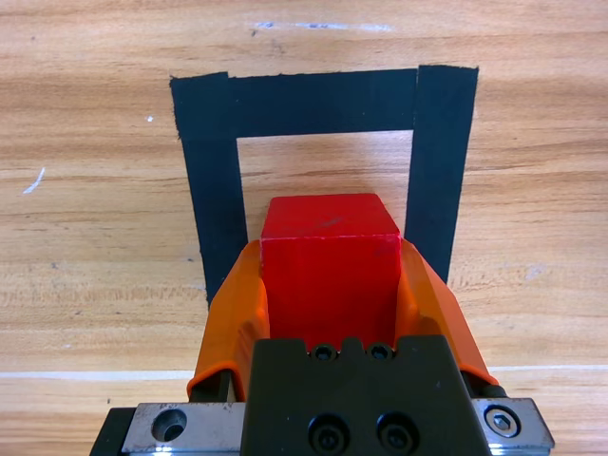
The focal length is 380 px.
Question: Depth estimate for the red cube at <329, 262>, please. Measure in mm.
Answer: 109 mm

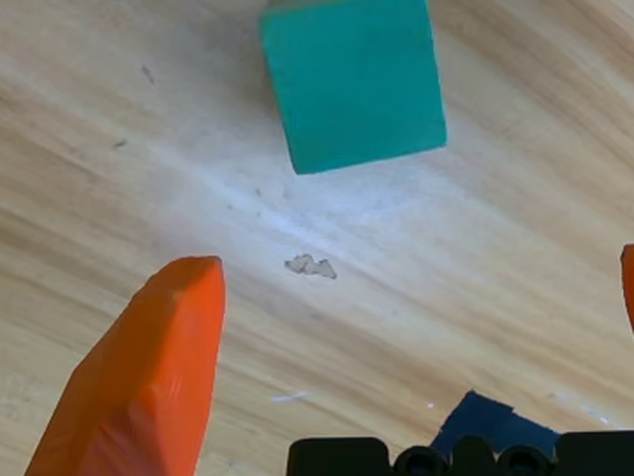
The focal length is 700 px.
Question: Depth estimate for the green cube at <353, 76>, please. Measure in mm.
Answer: 167 mm

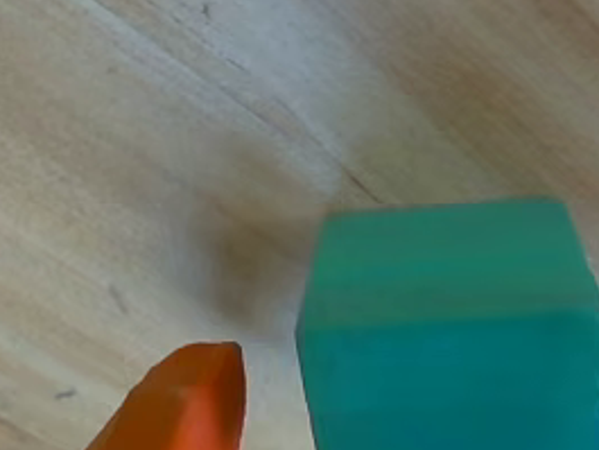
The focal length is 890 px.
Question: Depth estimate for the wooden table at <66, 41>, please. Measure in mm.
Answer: 146 mm

